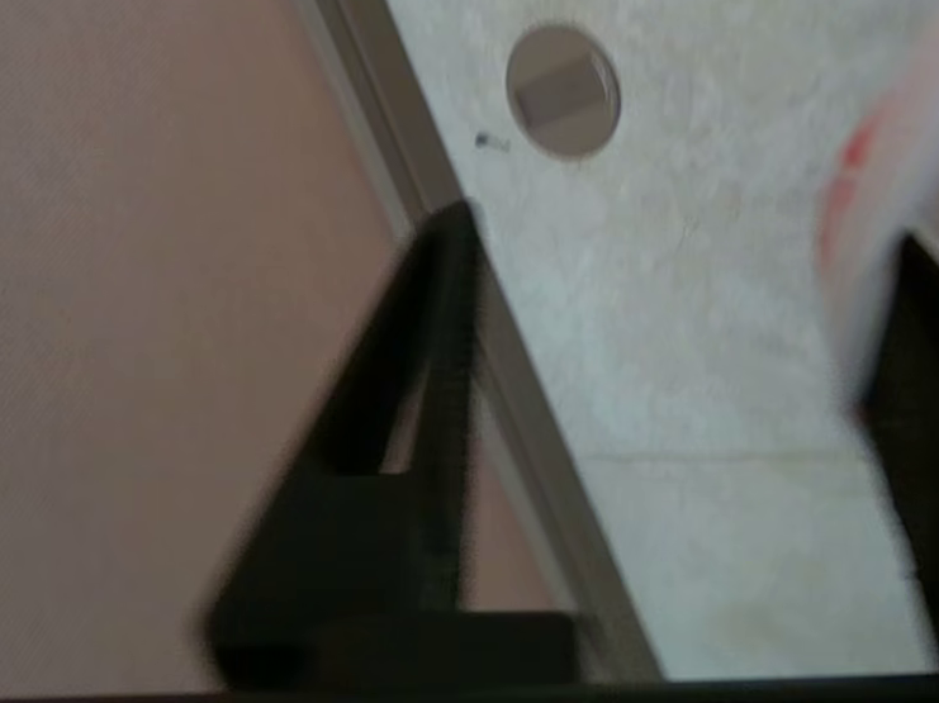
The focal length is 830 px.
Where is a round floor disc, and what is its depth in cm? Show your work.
Location: (563, 91)
Edges: (550, 24), (576, 158)
Apparent size = √((576 − 550)² + (158 − 24)²) = 136 px
True size ≈ 6.1 cm
Distance from the camera = focal length × true size ÷ apparent size = 830 × 6.1 ÷ 136 = 37.2 cm
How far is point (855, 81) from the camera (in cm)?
30.6
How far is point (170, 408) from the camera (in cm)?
30.7
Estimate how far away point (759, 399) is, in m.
0.372
